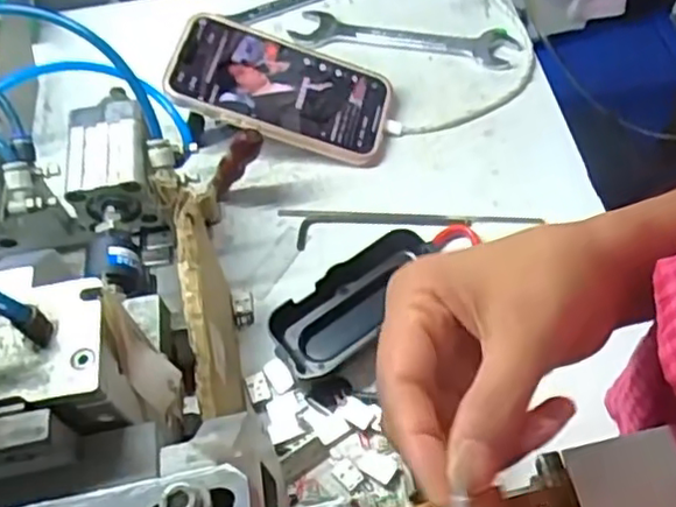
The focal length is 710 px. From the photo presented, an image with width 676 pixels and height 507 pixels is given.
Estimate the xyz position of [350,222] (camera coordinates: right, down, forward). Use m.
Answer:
(0.009, -0.021, 0.483)

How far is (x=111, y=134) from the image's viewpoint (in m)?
0.401

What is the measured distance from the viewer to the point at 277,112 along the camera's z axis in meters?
0.500

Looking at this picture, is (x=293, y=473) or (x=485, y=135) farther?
(x=485, y=135)

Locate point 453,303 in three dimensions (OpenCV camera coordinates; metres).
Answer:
(0.040, 0.017, 0.242)

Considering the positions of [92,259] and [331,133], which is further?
[331,133]

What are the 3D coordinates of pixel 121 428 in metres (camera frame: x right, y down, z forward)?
(-0.072, 0.059, 0.253)

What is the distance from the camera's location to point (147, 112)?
15.90 inches

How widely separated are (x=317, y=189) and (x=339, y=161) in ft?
0.083

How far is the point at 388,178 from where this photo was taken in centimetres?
49.9

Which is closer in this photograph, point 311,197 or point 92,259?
point 92,259

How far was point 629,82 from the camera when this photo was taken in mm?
1008

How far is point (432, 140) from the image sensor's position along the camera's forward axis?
0.509 m

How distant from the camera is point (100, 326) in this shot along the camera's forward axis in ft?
0.813

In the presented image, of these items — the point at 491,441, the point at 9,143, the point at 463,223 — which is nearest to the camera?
the point at 491,441

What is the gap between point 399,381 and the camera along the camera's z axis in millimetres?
230

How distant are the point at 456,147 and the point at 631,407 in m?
0.235

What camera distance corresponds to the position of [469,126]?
51.1 centimetres

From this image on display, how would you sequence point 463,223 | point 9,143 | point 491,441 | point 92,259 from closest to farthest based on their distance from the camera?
1. point 491,441
2. point 92,259
3. point 9,143
4. point 463,223

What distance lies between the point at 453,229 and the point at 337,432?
15.0 centimetres

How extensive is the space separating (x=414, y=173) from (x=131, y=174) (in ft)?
0.642

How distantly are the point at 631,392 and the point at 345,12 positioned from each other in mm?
406

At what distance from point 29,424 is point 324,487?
196 millimetres
